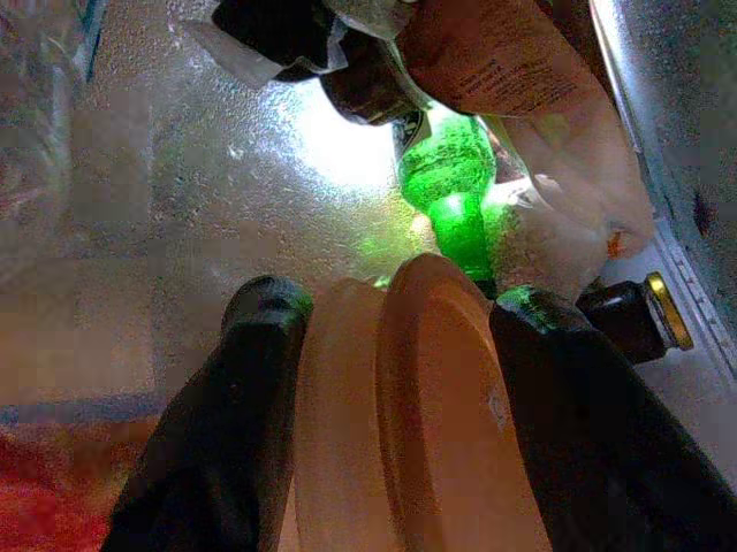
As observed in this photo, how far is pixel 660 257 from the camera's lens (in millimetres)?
441

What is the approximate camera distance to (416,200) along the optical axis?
33.0cm

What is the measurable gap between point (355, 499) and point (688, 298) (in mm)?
437

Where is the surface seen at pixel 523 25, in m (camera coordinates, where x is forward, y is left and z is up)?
(0.211, -0.067, 0.113)

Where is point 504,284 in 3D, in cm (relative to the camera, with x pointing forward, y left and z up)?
(30.2, -8.4, -0.6)

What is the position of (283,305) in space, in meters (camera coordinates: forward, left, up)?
(0.086, 0.017, -0.006)

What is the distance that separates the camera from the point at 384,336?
10.3cm

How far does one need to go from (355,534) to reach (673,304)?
1.223ft

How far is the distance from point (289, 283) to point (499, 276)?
0.745ft

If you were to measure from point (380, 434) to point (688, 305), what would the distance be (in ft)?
1.41

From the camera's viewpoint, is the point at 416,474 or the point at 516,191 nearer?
the point at 416,474

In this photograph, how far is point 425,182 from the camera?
318 millimetres

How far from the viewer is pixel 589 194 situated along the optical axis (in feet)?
0.99

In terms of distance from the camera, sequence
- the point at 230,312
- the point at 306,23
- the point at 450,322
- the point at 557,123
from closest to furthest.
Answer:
the point at 230,312 < the point at 450,322 < the point at 306,23 < the point at 557,123

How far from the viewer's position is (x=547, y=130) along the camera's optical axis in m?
0.27

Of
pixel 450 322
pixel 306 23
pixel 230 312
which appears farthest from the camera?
pixel 306 23

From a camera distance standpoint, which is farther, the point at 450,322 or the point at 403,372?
the point at 450,322

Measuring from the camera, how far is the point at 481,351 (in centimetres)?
17.5

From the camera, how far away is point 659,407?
64 mm

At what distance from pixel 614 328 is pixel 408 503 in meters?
0.35

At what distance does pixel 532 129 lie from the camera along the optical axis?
27.0 centimetres

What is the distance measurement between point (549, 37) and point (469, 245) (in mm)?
132

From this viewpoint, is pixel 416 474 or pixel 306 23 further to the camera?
pixel 306 23
